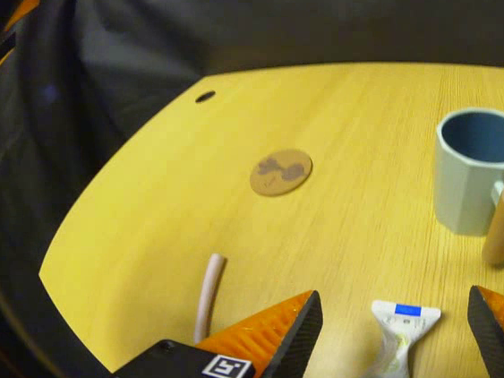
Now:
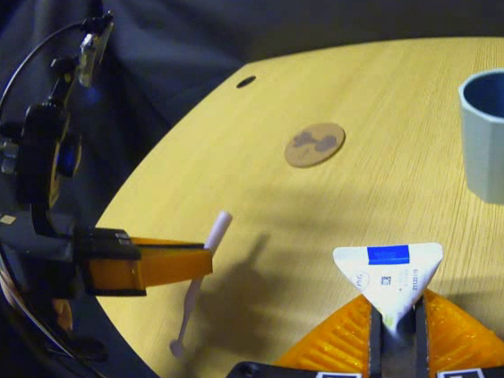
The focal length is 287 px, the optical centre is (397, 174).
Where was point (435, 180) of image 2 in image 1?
[405, 212]
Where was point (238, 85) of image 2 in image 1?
[197, 100]
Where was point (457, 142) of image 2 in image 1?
[426, 175]
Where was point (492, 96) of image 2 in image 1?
[468, 137]
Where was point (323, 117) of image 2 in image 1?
[288, 143]
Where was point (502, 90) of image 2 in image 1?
[477, 131]
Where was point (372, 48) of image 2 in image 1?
[335, 70]
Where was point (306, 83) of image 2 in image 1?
[268, 103]
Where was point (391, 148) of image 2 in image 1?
[359, 178]
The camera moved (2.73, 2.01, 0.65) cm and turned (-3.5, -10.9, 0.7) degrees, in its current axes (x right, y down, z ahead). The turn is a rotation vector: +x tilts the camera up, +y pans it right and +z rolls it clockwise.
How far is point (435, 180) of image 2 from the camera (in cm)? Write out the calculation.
In image 1: (405, 212)
Lens distortion: too large to triangulate
Depth ≈ 28.8 cm
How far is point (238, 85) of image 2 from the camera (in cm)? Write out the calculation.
In image 1: (197, 100)
Lens distortion: too large to triangulate
Depth ≈ 63.9 cm
